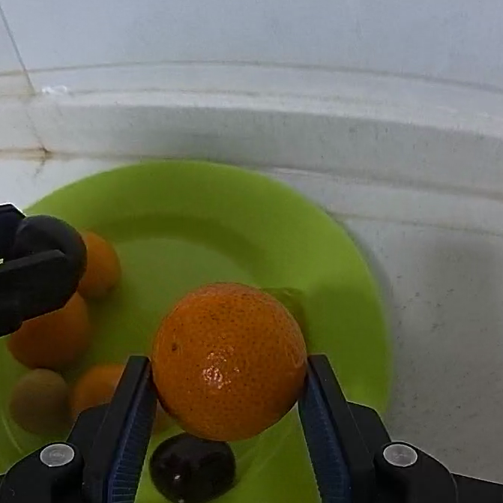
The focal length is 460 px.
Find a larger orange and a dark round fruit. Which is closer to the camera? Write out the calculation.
Larger orange: pixel (230, 355), depth ≈ 10.0 cm
Dark round fruit: pixel (193, 470), depth ≈ 14.3 cm
Comparison: 10.0 < 14.3
Closer: larger orange
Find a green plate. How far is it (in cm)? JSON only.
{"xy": [184, 226], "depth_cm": 24.1}
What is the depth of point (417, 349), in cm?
19.1
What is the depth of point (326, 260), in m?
0.205
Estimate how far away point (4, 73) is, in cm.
28.3
